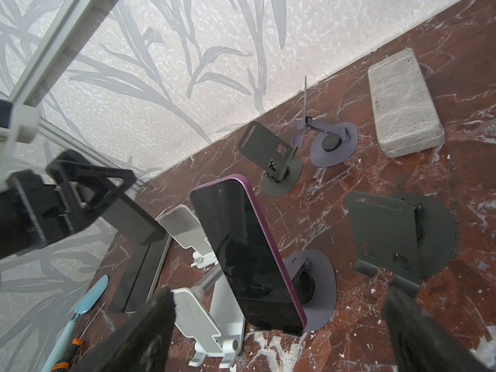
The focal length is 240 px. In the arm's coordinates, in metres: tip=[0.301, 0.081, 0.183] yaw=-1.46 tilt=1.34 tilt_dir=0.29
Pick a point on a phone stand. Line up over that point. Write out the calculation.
Phone stand: pixel (320, 278)
Spot straight below the gripper: (405, 367)
Error right in the picture ≈ -0.064 m
Error up in the picture ≈ 0.080 m
Picture right, in the arm's axes = (cos(yaw), sin(yaw)) = (cos(-1.46), sin(-1.46)) = (0.111, -0.994)
Picture up, in the arm's axes = (-sin(yaw), cos(yaw)) = (0.994, 0.111)
Move = error right · picture right + error up · picture up = -0.064 · (0.111, -0.994) + 0.080 · (0.994, 0.111) = (0.072, 0.072) m
New position = tip + move = (0.301, 0.081) + (0.072, 0.072) = (0.373, 0.153) m
Length of the move = √(0.072² + 0.072²) = 0.102 m
Lined up before moving (within 0.02 m)? 0.102 ≥ 0.02, so no
